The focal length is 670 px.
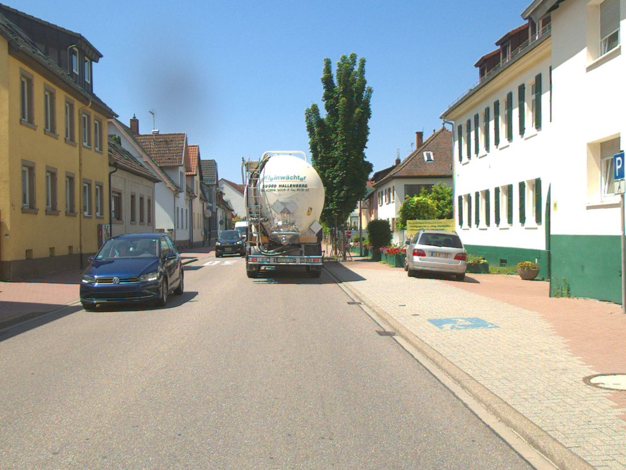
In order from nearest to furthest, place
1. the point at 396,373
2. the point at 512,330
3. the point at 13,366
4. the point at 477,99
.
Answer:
the point at 396,373
the point at 13,366
the point at 512,330
the point at 477,99

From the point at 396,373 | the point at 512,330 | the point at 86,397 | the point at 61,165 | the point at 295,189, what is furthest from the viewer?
the point at 61,165

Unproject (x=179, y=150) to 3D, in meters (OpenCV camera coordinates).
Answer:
(-10.70, -6.48, 53.48)

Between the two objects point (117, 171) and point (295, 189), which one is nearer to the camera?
point (295, 189)

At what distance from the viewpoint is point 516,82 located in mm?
27393

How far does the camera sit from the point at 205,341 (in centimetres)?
955

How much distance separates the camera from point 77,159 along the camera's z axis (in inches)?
1054

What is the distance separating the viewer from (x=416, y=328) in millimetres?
10654

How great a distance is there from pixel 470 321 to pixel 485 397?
4913 mm

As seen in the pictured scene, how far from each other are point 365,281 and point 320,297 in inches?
176

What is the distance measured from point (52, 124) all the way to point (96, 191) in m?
5.52

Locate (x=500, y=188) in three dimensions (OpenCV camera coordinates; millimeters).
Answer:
(8162, -1928, 29462)

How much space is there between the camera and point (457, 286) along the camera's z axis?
17566 millimetres

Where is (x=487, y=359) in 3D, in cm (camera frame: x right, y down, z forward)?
(206, 140, 798)

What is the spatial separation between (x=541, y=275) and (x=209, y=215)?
47.9 metres

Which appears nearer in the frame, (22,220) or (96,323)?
(96,323)

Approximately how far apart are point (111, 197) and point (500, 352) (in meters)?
26.7

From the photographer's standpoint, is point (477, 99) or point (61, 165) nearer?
point (61, 165)

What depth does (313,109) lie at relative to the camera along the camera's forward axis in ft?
103

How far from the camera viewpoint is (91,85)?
30256 mm

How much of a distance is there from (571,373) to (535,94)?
20581mm

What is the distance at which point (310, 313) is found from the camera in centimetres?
1303

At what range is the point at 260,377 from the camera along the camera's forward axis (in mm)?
7198
